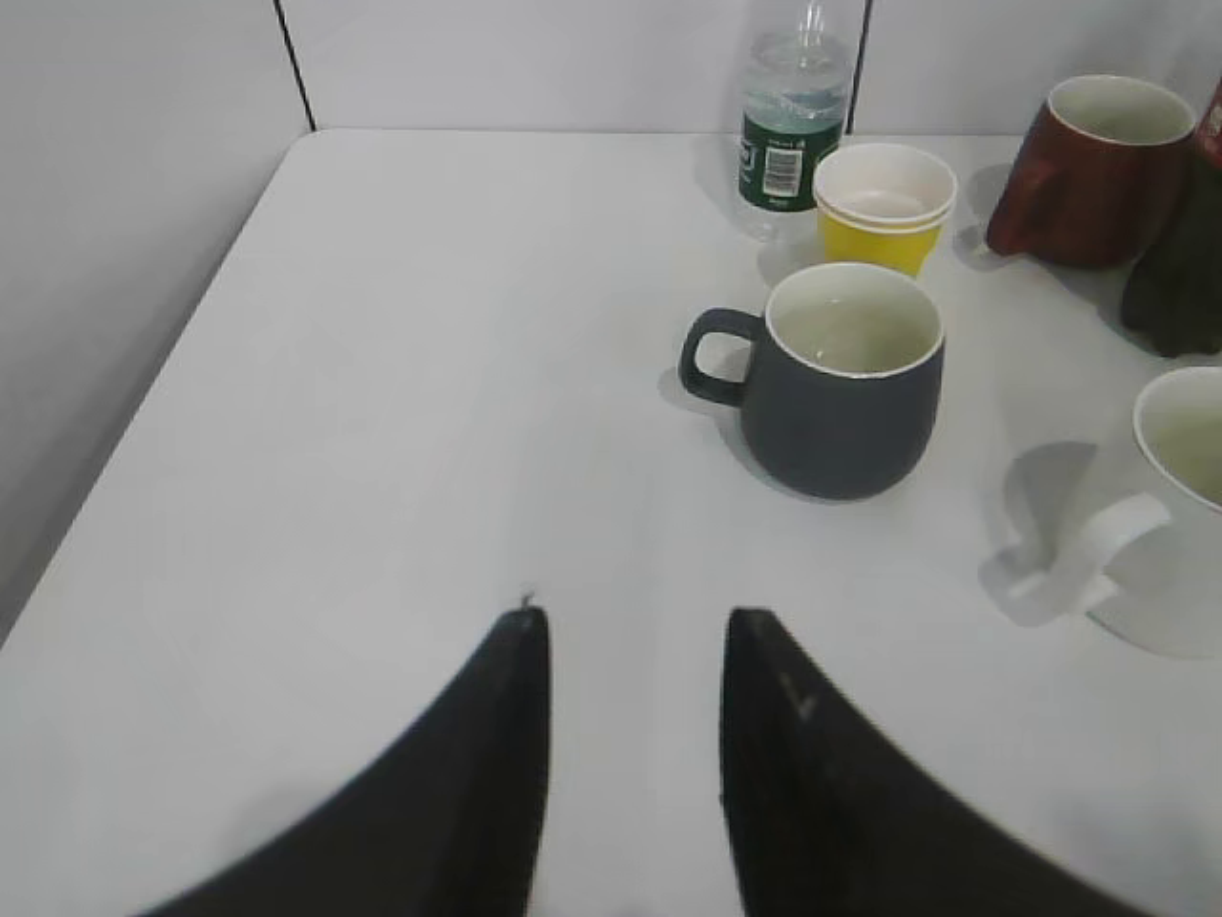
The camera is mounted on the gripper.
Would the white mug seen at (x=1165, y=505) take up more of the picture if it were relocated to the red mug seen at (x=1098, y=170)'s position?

no

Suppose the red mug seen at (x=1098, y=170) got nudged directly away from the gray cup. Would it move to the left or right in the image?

right

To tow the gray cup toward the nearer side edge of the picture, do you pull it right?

yes

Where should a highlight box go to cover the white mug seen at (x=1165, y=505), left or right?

right

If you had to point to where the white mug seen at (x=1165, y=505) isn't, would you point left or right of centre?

left

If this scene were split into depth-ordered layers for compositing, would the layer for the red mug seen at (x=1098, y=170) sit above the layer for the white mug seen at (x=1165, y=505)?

no

